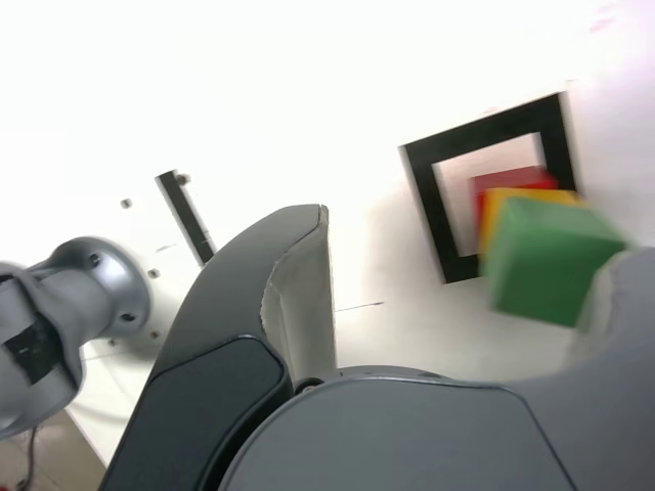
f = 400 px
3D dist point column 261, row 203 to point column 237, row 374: 247 mm
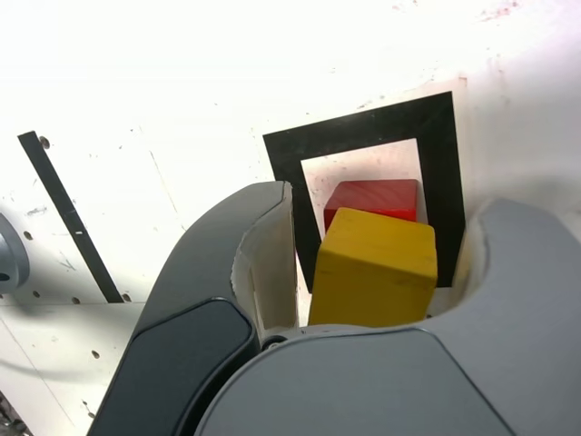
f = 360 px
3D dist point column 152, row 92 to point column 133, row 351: 181 mm
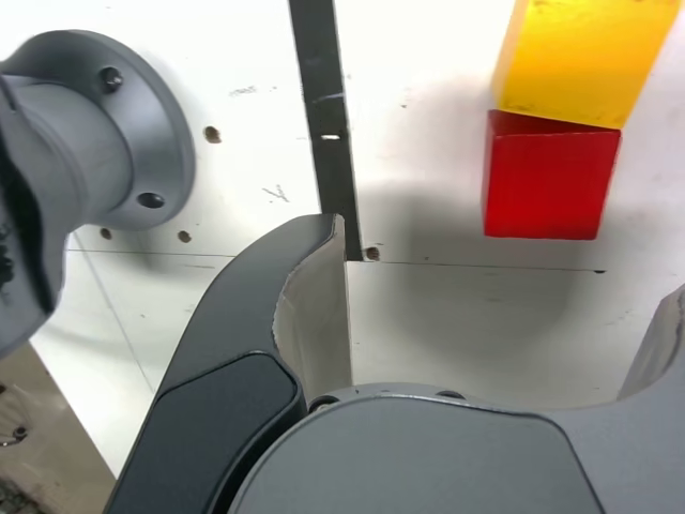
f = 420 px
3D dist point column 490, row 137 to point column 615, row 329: 136 mm
